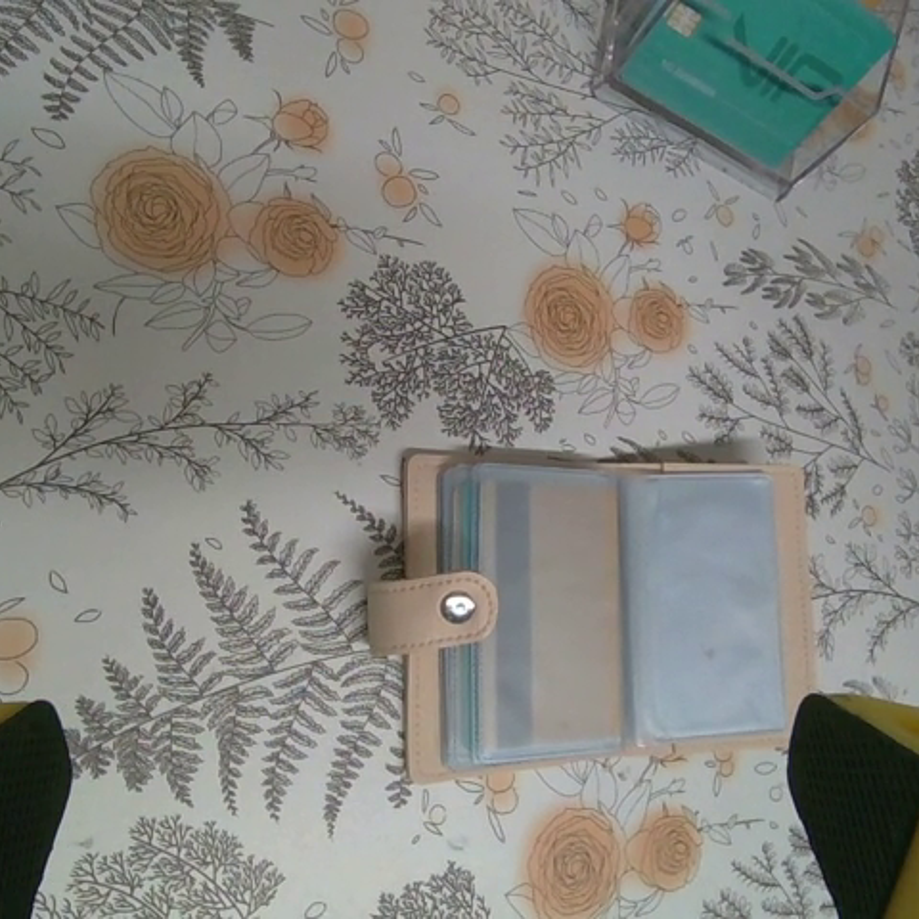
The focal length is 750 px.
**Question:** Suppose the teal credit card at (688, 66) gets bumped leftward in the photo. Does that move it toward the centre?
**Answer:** Yes.

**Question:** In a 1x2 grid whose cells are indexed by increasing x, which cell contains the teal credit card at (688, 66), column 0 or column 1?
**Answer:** Column 1.

